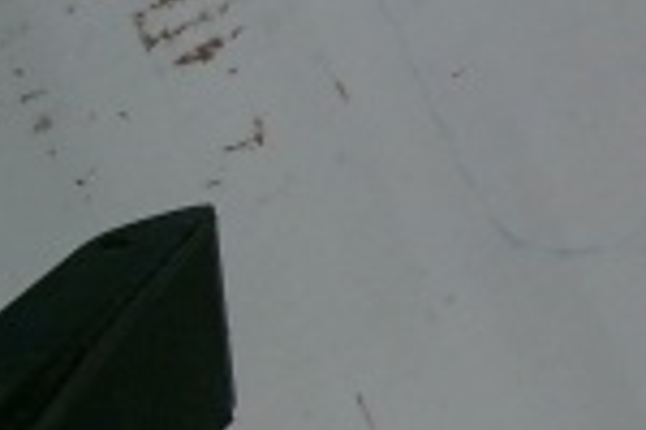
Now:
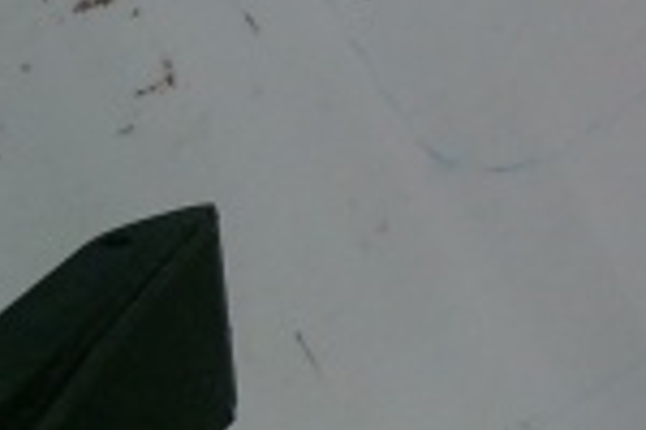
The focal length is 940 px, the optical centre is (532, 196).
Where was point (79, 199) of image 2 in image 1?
hidden
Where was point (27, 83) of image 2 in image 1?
[124, 130]
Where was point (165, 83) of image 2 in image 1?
[255, 141]
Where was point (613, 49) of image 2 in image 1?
out of view
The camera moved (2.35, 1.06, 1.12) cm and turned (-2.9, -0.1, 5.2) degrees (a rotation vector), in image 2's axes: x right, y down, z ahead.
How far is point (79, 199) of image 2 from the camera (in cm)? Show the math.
Same point in image 1: hidden, so can't triangulate
Depth by eye ≈ 29.0 cm
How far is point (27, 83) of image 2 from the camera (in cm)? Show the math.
Same point in image 1: (124, 130)
Lens distortion: small
Corrected for the turn = (124, 130) rotated by (2.9, 0.1, -5.2) degrees = (118, 119)
Shift in x = 118 − 27 = 91 px
Pixels from centre = 118 − 532 = -414 px
Depth = (focal length × move right − pixels from centre × move ahead) ÷ shift = (940 × 2.35 − (-414) × 1.12) ÷ 91 = (2209 − (-463.68)) ÷ 91 = 2672.68 ÷ 91 = 29.4 cm
